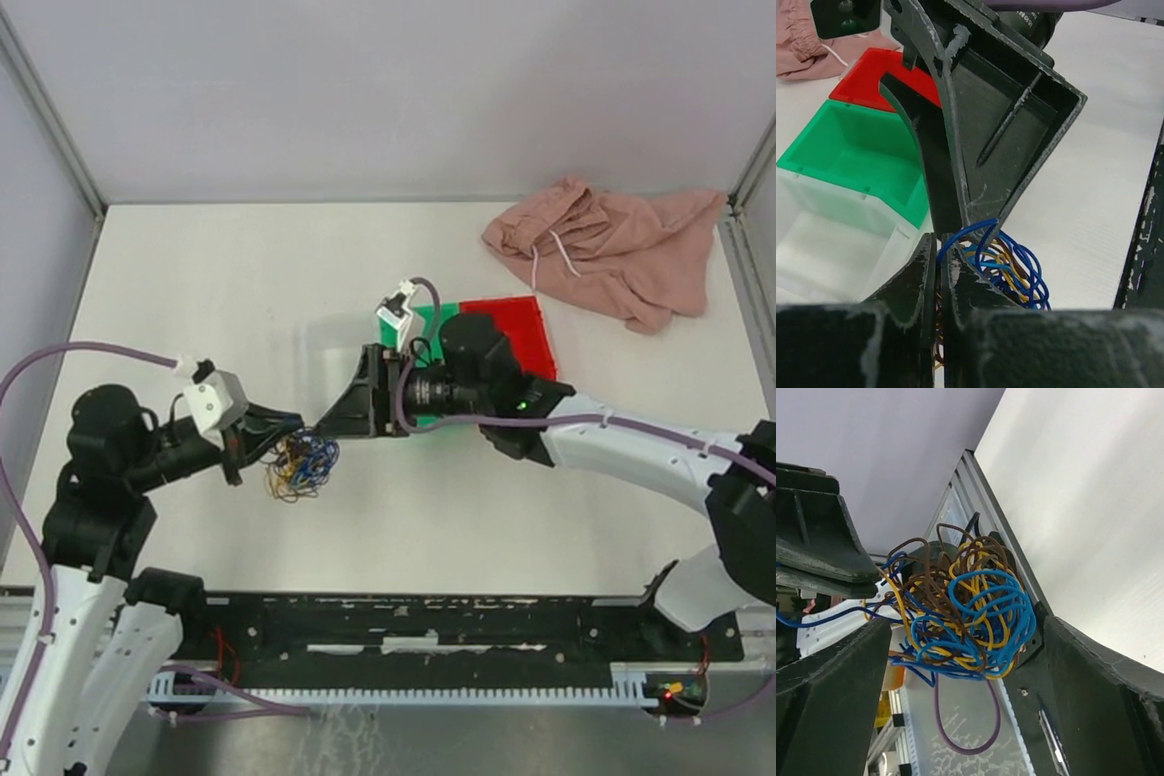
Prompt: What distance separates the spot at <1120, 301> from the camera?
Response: From the viewpoint of this photo, the spot at <1120, 301> is 15.3 in away.

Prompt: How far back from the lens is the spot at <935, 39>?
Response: The spot at <935, 39> appears at a camera distance of 5.8 in.

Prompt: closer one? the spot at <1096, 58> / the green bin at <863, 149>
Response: From the camera's viewpoint, the closer of the spot at <1096, 58> and the green bin at <863, 149> is the green bin at <863, 149>.

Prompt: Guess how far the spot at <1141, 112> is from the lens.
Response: The distance between the camera and the spot at <1141, 112> comes out to 21.4 in.

